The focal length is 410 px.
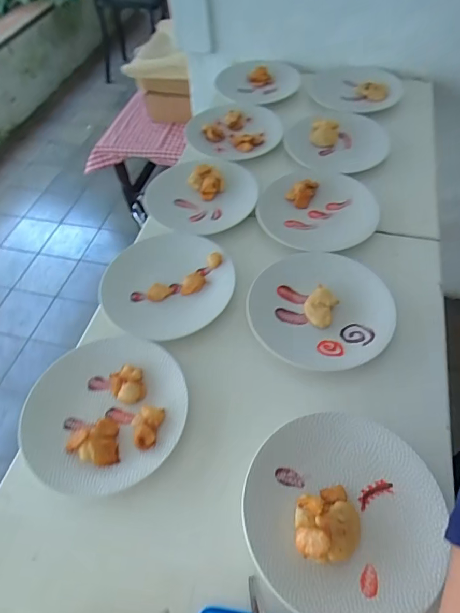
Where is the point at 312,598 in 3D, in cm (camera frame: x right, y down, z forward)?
(7.6, 27.1, 37.6)

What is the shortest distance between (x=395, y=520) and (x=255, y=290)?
33.3cm

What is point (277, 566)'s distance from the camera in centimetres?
39.2

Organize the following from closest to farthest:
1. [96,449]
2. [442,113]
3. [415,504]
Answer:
1. [415,504]
2. [96,449]
3. [442,113]

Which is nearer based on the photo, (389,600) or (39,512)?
(389,600)

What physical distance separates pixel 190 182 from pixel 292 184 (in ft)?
0.61

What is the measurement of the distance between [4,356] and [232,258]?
1.16m

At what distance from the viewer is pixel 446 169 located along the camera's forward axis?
1023mm

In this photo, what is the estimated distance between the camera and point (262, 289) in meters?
0.60

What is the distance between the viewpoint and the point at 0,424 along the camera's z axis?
129.8 centimetres

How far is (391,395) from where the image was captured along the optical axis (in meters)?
0.49

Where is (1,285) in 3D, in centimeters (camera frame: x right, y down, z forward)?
(-92.4, -8.7, 164.0)

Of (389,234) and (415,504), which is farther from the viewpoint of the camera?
(389,234)

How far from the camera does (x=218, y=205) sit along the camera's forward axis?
0.72 meters

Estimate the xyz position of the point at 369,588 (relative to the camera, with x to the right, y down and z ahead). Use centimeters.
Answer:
(13.0, 26.5, 38.0)

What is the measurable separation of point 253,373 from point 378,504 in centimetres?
19.8

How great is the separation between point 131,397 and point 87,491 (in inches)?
4.48

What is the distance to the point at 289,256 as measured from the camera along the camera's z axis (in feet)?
2.07

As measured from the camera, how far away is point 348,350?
1.746 feet

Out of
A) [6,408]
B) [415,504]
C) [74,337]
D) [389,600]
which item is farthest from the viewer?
[74,337]

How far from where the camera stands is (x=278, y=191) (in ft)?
2.33

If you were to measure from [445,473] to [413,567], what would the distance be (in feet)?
0.32

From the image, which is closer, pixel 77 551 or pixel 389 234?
pixel 77 551
